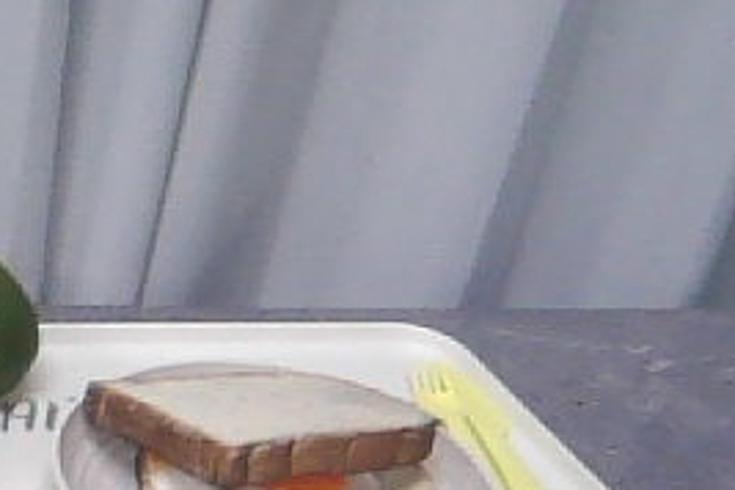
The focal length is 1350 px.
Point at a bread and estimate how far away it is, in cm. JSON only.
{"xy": [257, 425], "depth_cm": 55.3}
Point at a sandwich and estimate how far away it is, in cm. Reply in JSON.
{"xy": [282, 474], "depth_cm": 53.9}
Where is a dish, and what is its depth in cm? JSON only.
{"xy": [97, 485], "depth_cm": 59.7}
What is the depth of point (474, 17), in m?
0.779
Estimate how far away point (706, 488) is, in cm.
69.9
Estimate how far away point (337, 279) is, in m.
0.864
